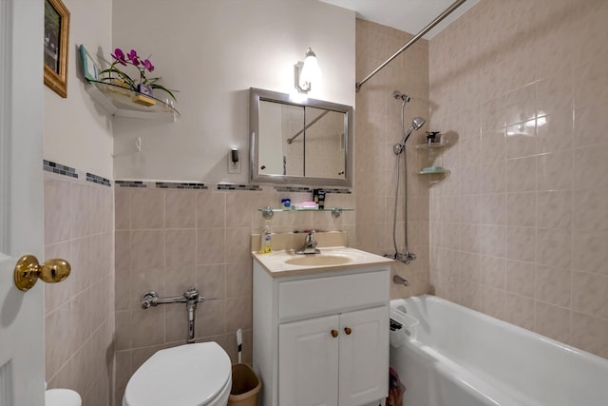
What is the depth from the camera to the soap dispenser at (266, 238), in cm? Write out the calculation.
Edges: (268, 219), (265, 253)
Actual size parallel to the image plane ≈ 21.0 cm
Apparent size = √((268 − 265)² + (253 − 219)²) = 34 px
Focal length ≈ 240 px
Distance = focal length × actual size ÷ apparent size = 240 × 21.0 ÷ 34 = 148.2 cm
